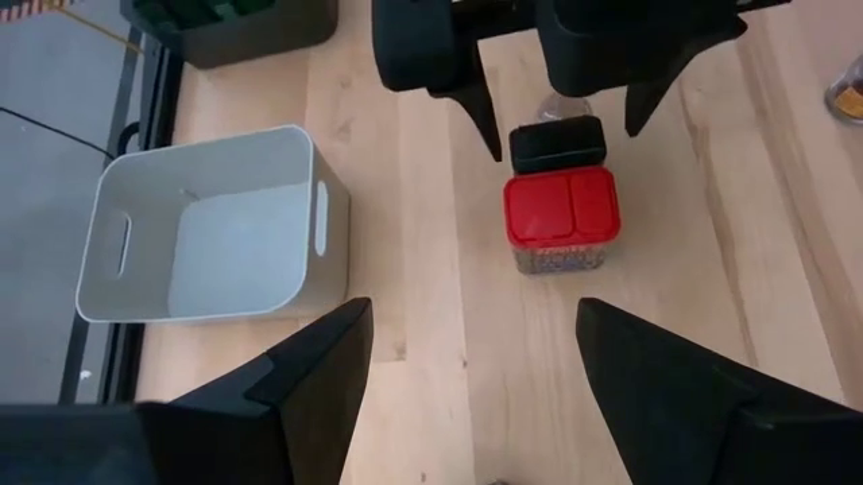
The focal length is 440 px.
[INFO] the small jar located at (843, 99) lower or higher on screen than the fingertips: higher
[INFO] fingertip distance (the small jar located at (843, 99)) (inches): 13.9
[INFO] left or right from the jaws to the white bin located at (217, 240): left
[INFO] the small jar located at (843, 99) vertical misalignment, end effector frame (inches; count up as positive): +1.9
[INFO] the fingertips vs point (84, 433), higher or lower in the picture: higher
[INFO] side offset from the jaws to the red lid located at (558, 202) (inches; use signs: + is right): +2.5
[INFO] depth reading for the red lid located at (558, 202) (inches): 10.2
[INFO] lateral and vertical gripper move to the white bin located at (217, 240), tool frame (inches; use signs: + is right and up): -8.4, -3.1
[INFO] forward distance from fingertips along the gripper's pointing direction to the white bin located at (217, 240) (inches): 11.3
